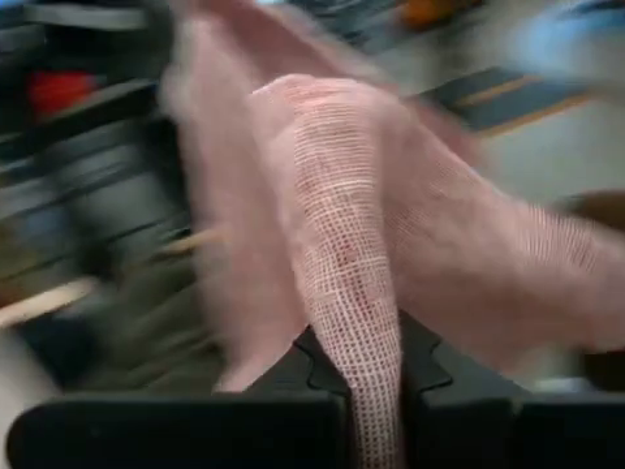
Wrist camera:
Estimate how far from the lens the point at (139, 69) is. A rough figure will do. 27 cm.
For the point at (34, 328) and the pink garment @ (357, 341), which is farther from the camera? Farther: the point at (34, 328)
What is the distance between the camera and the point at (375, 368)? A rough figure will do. Maybe 7 cm.
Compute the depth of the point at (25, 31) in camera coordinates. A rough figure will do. It's 26 cm away.
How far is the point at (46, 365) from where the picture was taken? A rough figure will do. It's roughly 53 cm from the lens.
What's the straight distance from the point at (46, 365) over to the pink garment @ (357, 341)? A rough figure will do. Looks like 59 cm.
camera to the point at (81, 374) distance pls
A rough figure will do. Approximately 54 cm.
